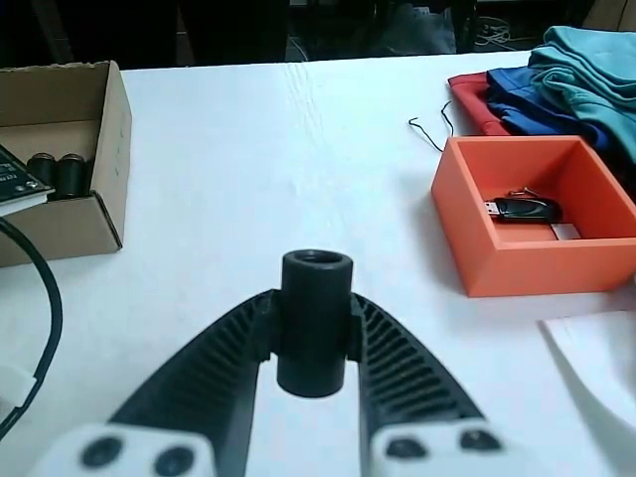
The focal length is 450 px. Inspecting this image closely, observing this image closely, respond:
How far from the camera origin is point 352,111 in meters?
0.405

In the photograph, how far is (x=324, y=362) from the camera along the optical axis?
0.131 metres

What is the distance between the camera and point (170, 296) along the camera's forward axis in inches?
10.65

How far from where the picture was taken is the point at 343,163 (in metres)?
0.358

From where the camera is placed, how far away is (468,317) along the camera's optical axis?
27.1 cm

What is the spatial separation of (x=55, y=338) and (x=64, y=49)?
39.87 inches

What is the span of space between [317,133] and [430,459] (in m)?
0.334

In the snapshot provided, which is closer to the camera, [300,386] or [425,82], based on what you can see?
[300,386]

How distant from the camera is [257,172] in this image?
347mm

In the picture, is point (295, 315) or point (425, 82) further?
point (425, 82)

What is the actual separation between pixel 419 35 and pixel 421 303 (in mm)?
1769

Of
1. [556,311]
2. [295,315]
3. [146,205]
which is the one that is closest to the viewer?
[295,315]

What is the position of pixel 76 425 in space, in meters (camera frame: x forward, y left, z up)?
(0.220, 0.123, -0.092)

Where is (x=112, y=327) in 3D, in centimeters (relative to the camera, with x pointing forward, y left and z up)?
(25.6, 12.2, -5.1)

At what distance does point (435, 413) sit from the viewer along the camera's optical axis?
0.086 meters

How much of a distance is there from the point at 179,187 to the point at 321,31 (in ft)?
5.498

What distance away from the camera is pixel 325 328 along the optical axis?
0.128 meters

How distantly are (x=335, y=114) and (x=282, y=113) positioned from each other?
4.7 centimetres

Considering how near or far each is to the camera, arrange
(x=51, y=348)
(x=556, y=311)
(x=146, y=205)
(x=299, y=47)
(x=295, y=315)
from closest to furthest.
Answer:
(x=295, y=315)
(x=51, y=348)
(x=556, y=311)
(x=146, y=205)
(x=299, y=47)

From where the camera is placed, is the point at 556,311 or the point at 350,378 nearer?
the point at 350,378

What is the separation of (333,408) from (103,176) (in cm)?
19.0

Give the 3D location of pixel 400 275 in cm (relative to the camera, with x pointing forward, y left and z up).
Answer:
(28.9, -4.8, -2.4)

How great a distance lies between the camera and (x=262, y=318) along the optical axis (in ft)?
0.398
